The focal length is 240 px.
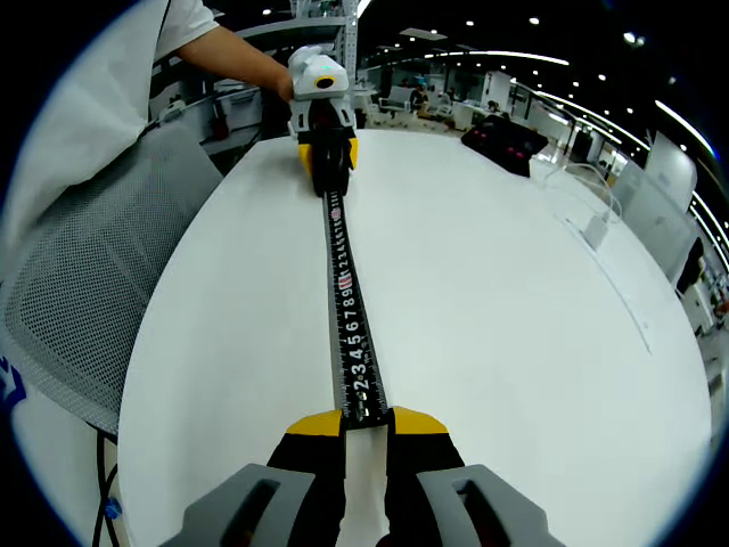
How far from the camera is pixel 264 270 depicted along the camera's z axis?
0.195 metres

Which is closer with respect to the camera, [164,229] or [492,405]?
[492,405]

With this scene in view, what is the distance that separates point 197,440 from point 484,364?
0.191 meters

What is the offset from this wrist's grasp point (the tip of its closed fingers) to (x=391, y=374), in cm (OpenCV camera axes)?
(1.0, -1.1, 1.3)

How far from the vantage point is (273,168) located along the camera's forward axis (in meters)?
0.371

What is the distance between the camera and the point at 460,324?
16.2 cm

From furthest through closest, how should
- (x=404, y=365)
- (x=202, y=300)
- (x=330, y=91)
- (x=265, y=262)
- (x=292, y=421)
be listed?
(x=330, y=91) → (x=265, y=262) → (x=202, y=300) → (x=404, y=365) → (x=292, y=421)

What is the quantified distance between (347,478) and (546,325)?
18.4cm

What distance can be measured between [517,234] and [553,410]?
21.1 centimetres

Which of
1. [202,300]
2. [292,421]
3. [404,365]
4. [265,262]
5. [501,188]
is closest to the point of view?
[292,421]

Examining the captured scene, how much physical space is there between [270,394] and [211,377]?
0.148 feet

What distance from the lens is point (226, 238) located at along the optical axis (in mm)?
227

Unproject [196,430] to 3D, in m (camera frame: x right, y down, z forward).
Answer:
(-0.105, 0.086, 0.102)

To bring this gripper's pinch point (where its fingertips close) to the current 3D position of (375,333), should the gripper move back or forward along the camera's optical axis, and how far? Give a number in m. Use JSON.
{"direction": "forward", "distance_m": 0.033}

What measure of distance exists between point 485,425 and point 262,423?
13.0 centimetres

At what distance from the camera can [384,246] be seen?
0.222 m

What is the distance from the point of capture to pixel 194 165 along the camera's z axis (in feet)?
0.947

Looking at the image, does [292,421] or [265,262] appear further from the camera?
[265,262]

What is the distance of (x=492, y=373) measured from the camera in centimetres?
13.7

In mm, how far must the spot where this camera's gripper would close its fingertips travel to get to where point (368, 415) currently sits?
14

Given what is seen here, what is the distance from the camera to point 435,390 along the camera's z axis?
13.1 cm

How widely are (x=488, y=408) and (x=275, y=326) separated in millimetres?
150

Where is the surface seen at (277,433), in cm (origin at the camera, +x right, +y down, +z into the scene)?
(-5.0, 8.0, 11.1)

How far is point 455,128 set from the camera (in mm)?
3724

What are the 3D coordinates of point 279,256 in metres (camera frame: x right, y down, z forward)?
(-0.079, -0.030, 0.208)

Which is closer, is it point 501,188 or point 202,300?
point 202,300

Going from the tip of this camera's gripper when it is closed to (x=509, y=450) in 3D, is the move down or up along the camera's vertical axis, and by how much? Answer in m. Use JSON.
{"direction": "down", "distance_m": 0.035}
